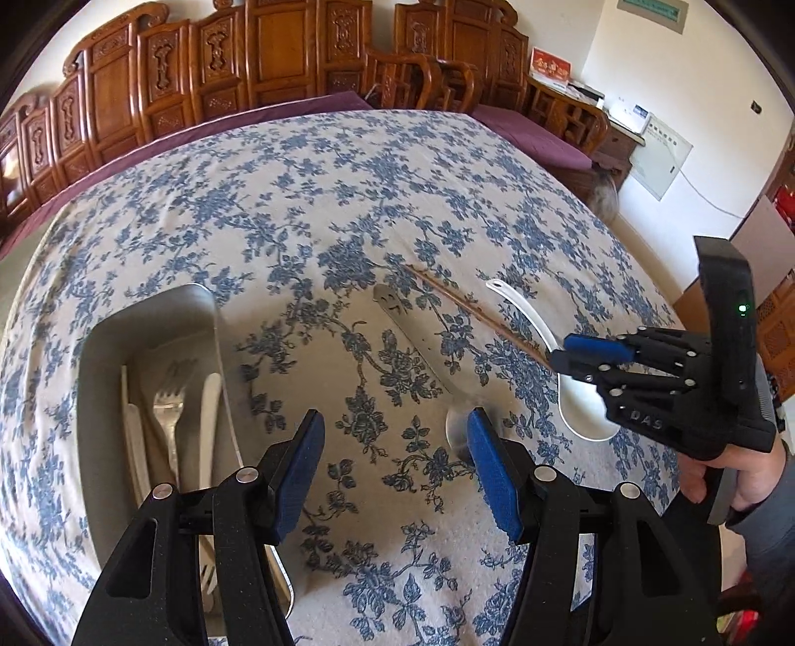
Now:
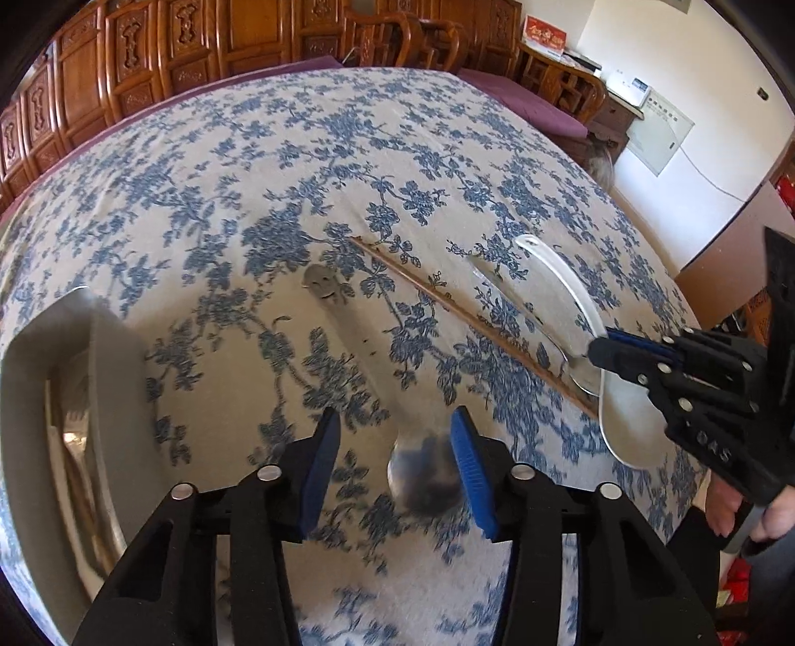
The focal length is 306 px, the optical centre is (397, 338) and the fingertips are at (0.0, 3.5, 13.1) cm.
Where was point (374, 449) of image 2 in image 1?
[433, 415]
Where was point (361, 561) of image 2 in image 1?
[424, 501]
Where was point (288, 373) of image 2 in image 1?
[367, 362]
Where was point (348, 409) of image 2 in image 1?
[413, 386]
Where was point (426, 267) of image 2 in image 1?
[462, 289]
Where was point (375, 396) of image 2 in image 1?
[432, 378]
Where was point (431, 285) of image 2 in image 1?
[466, 302]
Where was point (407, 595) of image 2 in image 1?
[458, 530]
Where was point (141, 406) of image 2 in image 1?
[239, 385]
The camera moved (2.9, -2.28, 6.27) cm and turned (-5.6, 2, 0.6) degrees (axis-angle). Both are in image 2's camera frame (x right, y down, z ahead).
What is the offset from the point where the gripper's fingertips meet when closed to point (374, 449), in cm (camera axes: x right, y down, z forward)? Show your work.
Same point in image 1: (433, 415)
Lens distortion: small
With the camera's turn undone = (433, 415) rotated by (5.6, -2, -0.6) degrees = (422, 383)
Shift in y = 383 - 449 = -66 px
Pixels from centre = 383 - 338 = 45 px
Depth = (focal length * move down - pixels from centre * move ahead) / shift = (306 * (-2.28) - 45 * 6.27) / (-66) = (-697.68 - 282.15) / (-66) = -979.83 / (-66) = 14.8 cm
Right of the camera: about -1.1 cm
Down from the camera: about 5.7 cm
Offset = (right, down, depth) - fingertips = (-1.1, 5.7, 14.8) - (0.0, 3.5, 13.1) = (-1.1, 2.2, 1.7) cm
Between the fingers? no
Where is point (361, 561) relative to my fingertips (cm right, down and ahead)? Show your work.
Same point in image 1: (424, 501)
Lens distortion: too large to triangulate
Depth: about 11.7 cm
Right of the camera: about -1.7 cm
Down from the camera: about 10.6 cm
Offset = (right, down, depth) - fingertips = (-1.7, 10.6, 11.7) - (0.0, 3.5, 13.1) = (-1.7, 7.1, -1.4) cm
Between the fingers? no
